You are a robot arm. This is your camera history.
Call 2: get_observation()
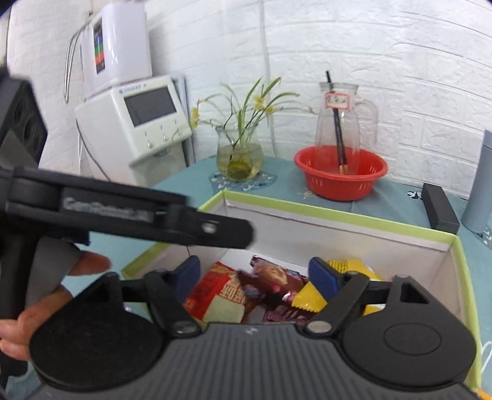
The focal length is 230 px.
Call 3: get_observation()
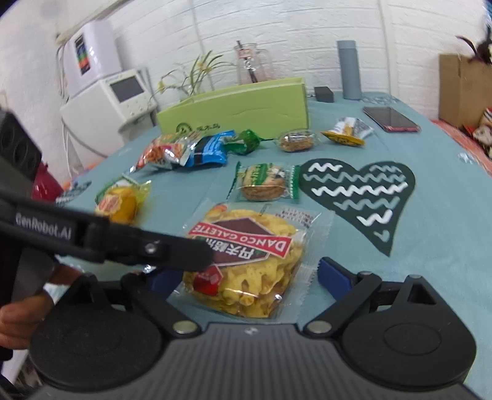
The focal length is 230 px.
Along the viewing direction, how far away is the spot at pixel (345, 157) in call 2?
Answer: 43.3 cm
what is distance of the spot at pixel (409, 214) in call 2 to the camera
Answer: 35.0 cm
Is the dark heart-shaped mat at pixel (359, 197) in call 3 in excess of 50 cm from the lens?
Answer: no
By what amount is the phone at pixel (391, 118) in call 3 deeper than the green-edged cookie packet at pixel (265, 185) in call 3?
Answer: 13.9 cm
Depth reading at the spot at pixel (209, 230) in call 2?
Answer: 11.3 cm
